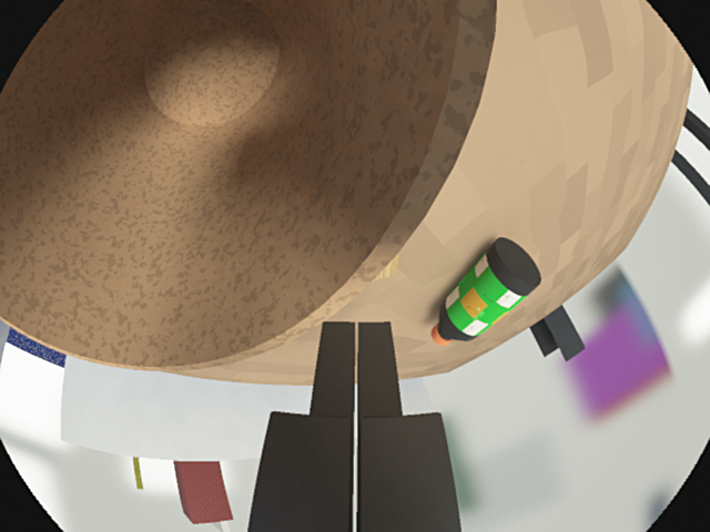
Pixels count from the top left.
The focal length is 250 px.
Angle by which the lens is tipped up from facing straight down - 54°
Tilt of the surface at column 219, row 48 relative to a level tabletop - 0°
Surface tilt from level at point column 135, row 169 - 81°
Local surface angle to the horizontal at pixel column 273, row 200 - 87°
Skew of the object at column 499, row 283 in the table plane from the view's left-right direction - 75°
